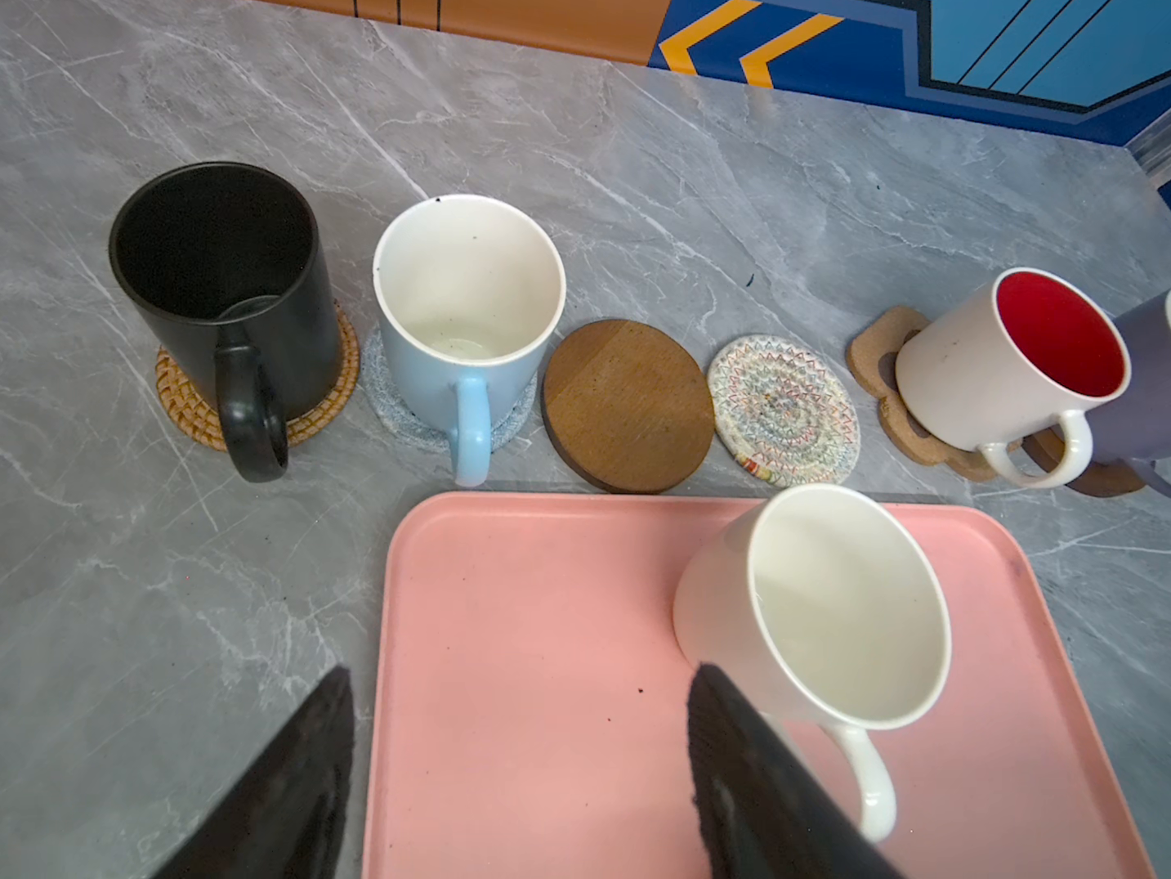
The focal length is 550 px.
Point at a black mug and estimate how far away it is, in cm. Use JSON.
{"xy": [214, 239], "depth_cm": 27.3}
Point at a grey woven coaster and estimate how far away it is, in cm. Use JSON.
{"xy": [416, 437], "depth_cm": 31.0}
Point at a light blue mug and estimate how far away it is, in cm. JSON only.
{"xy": [471, 274], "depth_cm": 28.9}
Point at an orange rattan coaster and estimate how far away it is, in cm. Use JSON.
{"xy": [193, 413], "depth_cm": 29.4}
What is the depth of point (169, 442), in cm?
29.2
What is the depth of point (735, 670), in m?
0.218
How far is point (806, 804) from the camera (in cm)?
6.4
